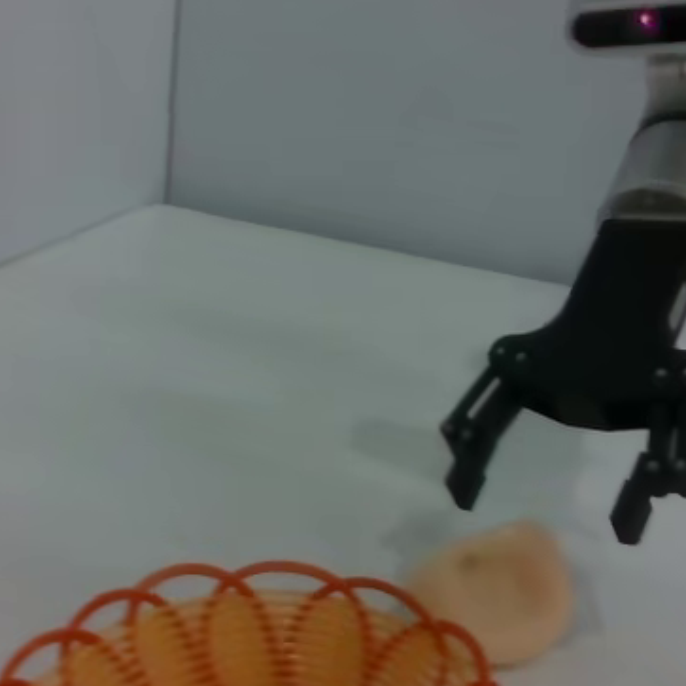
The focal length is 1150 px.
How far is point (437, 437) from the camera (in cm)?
63.6
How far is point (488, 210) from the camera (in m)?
0.934
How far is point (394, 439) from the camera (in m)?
0.626
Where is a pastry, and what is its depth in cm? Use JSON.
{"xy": [499, 588], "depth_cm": 44.1}
